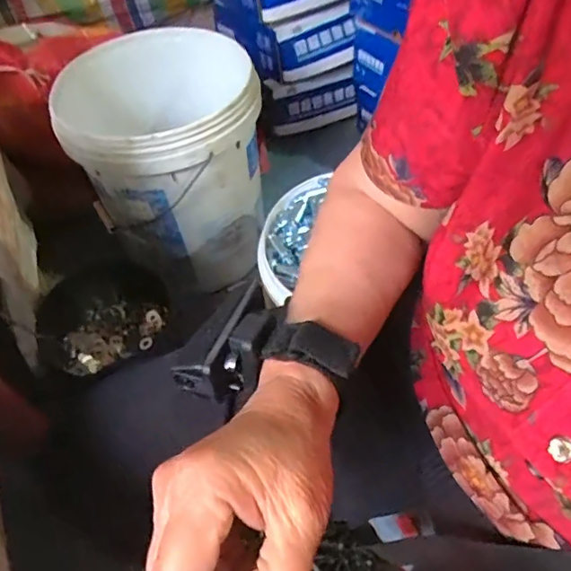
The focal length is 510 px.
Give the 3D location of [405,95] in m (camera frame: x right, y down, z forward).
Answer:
(0.067, -0.107, 0.287)

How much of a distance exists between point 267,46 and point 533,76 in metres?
0.899

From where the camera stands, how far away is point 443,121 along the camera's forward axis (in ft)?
0.903

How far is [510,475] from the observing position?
294mm

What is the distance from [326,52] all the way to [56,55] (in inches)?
20.78

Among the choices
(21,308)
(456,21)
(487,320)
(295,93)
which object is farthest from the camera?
(295,93)

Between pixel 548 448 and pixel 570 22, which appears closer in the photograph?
pixel 570 22

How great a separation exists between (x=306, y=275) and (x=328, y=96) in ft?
3.016

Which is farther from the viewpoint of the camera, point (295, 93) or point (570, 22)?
point (295, 93)

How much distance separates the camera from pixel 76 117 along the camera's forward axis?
828mm

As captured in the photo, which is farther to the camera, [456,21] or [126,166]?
[126,166]

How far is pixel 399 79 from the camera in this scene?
0.939 ft

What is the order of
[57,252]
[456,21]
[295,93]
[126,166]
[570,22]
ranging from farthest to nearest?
[295,93] > [57,252] > [126,166] > [456,21] > [570,22]

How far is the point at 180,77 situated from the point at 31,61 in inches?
9.68

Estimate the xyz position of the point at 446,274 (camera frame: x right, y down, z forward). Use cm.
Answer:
(9.6, -0.7, 30.3)

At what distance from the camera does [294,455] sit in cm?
21.4

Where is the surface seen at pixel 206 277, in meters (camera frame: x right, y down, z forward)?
(-0.148, -0.014, 0.949)

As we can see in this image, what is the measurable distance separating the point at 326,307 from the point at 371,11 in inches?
35.68

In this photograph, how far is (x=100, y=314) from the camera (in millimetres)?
835

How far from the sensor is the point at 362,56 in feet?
3.288

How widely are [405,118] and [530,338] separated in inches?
5.43

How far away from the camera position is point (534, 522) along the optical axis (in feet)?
0.932

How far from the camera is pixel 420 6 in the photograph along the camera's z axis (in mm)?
269
